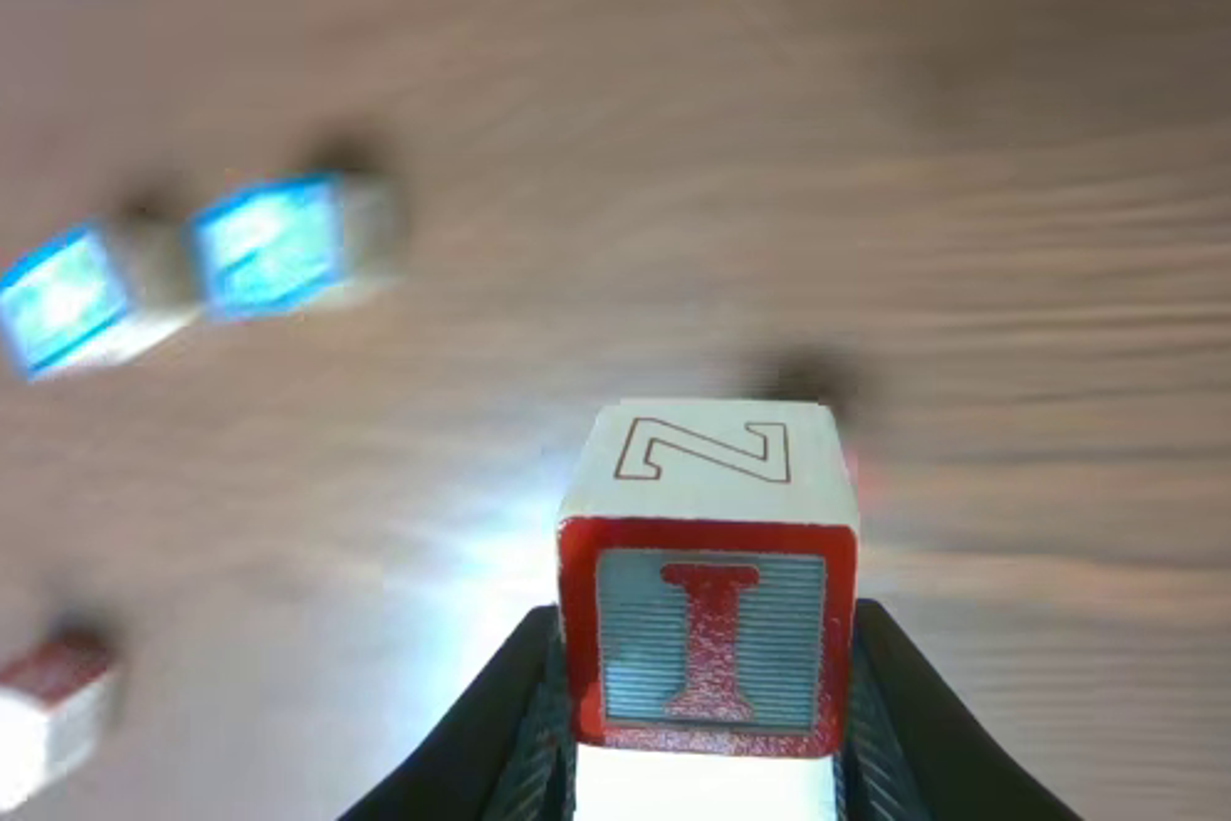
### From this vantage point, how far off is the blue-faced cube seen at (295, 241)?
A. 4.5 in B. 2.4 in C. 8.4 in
C

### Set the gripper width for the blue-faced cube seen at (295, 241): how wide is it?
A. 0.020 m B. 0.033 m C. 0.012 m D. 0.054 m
B

